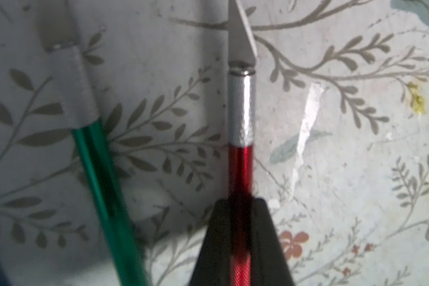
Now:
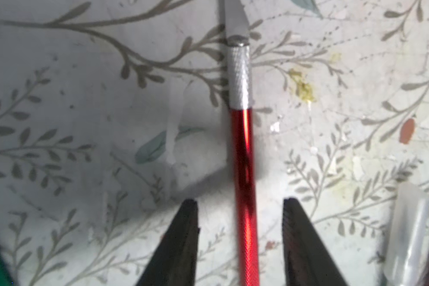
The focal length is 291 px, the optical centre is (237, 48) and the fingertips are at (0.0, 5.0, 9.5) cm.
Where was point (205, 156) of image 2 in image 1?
[328, 160]
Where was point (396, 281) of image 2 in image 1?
out of view
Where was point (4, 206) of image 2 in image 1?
[150, 200]
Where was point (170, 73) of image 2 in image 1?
[311, 79]
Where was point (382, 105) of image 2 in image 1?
out of view
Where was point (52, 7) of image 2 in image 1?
[222, 9]
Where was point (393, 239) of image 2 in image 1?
out of view
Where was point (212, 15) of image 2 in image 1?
[353, 26]
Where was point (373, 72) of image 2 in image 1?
out of view
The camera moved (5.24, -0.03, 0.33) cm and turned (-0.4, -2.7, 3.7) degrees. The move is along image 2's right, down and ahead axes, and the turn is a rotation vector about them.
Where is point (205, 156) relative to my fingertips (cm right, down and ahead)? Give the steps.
Match in image 1: (328, 160)
Lens distortion: small
With the camera's turn undone = (328, 160) rotated by (0.4, 2.7, -3.7) degrees = (350, 153)
Parallax in x = 350 - 205 = 145 px
Pixels from centre = 350 - 237 = 113 px
Depth = (focal length * move right - pixels from centre * move ahead) / parallax = (291 * 5.24 - 113 * 0.33) / 145 = (1524.84 - 37.29) / 145 = 1487.55 / 145 = 10.3 cm
Right of the camera: about -1.1 cm
Down from the camera: about 3.6 cm
Offset = (right, down, depth) - fingertips = (-1.1, 3.6, 10.3) - (0.0, 5.0, 9.5) = (-1.1, -1.4, 0.8) cm
Would the fingertips close on that exact spot? maybe
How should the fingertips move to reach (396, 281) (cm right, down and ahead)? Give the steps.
Match in image 1: out of view, so can't triangulate
Estimated depth: about 12.3 cm
Right of the camera: about 6.8 cm
Down from the camera: about 9.3 cm
Offset = (right, down, depth) - fingertips = (6.8, 9.3, 12.3) - (0.0, 5.0, 9.5) = (6.8, 4.3, 2.8) cm
Would the fingertips close on that exact spot? no
